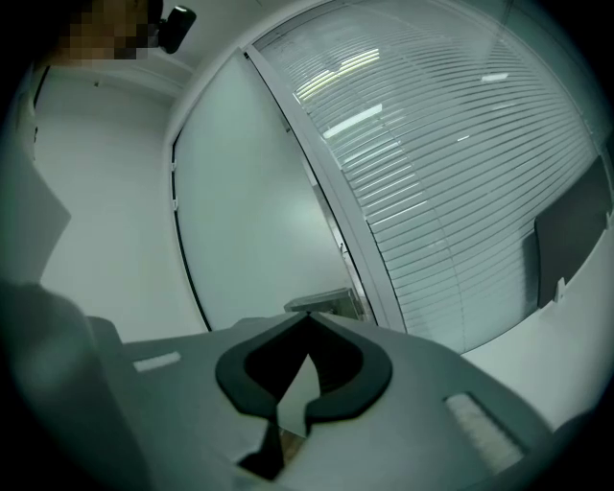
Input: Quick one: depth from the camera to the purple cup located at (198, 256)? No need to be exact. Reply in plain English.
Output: I don't see a purple cup.
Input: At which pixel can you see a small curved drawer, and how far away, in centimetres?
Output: I'd need a view that shows the small curved drawer, and this one doesn't.
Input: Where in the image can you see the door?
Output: (249, 210)
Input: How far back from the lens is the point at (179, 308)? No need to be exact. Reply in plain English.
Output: Roughly 64 centimeters from the viewpoint.
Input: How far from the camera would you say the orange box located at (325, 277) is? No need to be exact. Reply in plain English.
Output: I can't find the orange box in this picture.
